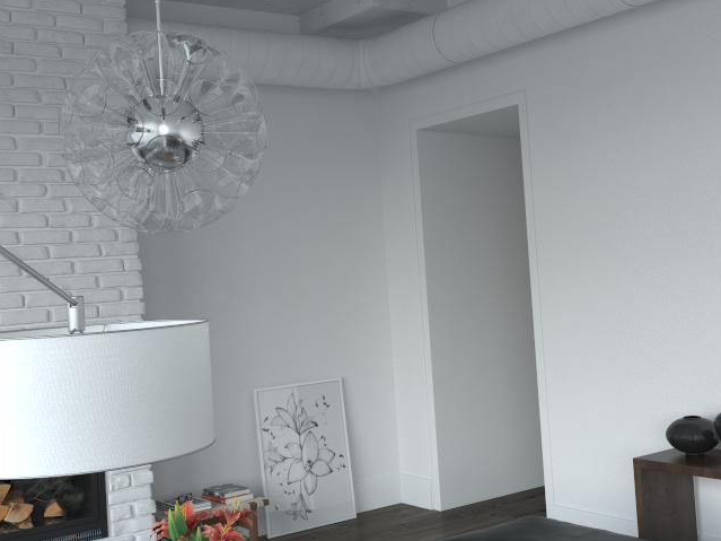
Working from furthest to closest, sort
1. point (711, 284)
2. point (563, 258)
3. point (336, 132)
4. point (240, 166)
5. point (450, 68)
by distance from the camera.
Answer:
1. point (336, 132)
2. point (450, 68)
3. point (563, 258)
4. point (711, 284)
5. point (240, 166)

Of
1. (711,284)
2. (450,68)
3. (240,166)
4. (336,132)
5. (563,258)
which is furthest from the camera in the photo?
(336,132)

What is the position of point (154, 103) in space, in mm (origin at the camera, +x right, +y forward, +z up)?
(-515, 2498, 417)

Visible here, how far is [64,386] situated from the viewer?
1.46 meters

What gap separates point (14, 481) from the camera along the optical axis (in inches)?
187

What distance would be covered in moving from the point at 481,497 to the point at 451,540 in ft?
8.69

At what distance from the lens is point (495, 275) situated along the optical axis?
22.2 feet

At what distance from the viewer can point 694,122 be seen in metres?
4.68

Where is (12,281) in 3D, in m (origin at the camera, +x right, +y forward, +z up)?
(-1.64, 4.75, -0.05)

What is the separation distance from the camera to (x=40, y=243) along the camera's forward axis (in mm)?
4834

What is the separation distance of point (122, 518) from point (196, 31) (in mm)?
2604

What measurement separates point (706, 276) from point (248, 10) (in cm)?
324

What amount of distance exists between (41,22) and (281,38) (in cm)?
145

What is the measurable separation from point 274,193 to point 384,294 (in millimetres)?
1048

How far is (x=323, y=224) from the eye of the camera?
6466 millimetres

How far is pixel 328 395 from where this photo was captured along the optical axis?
6.40 m

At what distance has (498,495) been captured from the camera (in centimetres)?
669

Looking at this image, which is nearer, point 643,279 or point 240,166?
point 240,166

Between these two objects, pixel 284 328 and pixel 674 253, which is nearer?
pixel 674 253

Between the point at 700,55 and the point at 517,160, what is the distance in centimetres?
236

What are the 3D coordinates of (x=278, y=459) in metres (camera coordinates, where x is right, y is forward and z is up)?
(-0.50, 6.14, -1.14)

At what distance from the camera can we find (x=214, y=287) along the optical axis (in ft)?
19.7

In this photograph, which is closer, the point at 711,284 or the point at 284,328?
the point at 711,284
